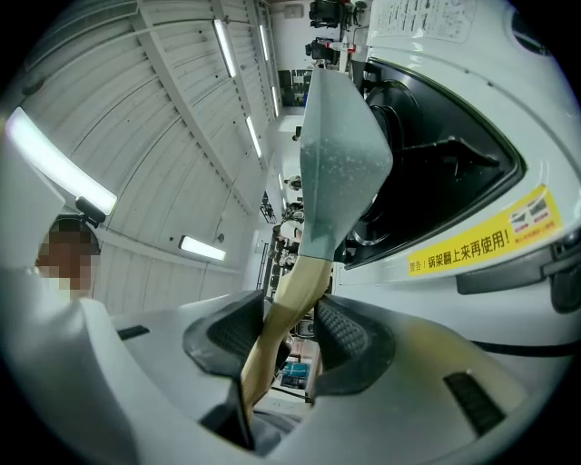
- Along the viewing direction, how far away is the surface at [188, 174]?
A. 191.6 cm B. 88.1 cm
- A
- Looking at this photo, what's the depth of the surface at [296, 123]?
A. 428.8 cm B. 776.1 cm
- A
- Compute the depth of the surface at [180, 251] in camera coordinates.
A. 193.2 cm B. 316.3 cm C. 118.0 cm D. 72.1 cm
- A
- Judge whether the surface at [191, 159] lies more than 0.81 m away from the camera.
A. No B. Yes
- B
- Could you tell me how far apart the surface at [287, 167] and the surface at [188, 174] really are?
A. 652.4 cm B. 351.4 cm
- B
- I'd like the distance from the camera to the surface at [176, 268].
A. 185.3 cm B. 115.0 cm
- A
